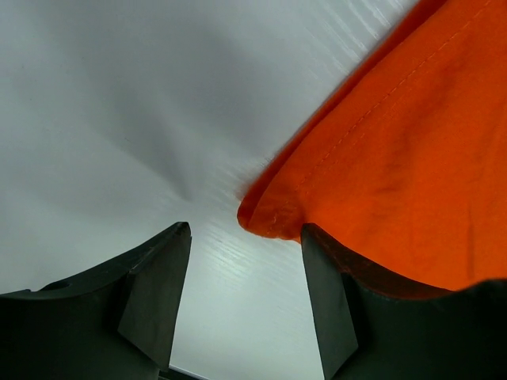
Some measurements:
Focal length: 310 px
Distance of the fabric @ (397, 168) from the gripper fingertips?

~75 millimeters

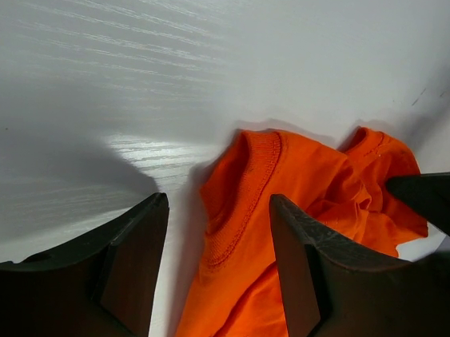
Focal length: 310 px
Distance of the ribbed hem @ (230, 208) from the gripper fingertips?

~16 millimeters

